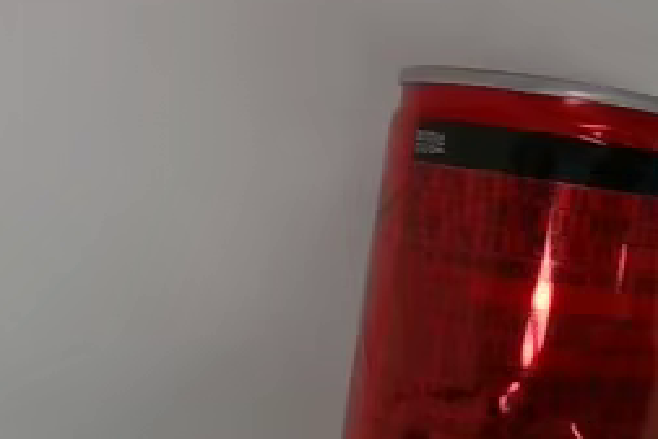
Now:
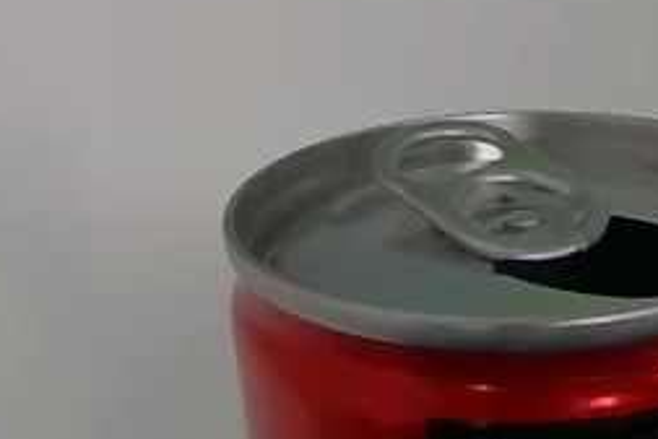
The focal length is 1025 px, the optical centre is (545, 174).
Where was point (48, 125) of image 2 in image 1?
[509, 4]
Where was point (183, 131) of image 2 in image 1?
out of view
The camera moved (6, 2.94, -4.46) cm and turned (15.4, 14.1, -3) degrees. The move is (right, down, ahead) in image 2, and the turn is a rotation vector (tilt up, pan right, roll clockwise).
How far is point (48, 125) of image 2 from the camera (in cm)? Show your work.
In image 1: (509, 4)
Lens distortion: small
Corrected for the turn = (509, 4) rotated by (-15.4, -14.1, 3) degrees = (251, 273)
Disparity in x = 251 - 48 = 203 px
Pixels from centre = 251 - 545 = -294 px
Depth = (focal length * move right - pixels from centre * move ahead) / disparity = (1025 * 6 - (-294) * (-4.46)) / 203 = (6150 - 1311.24) / 203 = 4838.76 / 203 = 23.8 cm
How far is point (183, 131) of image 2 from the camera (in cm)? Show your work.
In image 1: out of view, so can't triangulate
Depth by eye: about 23.3 cm
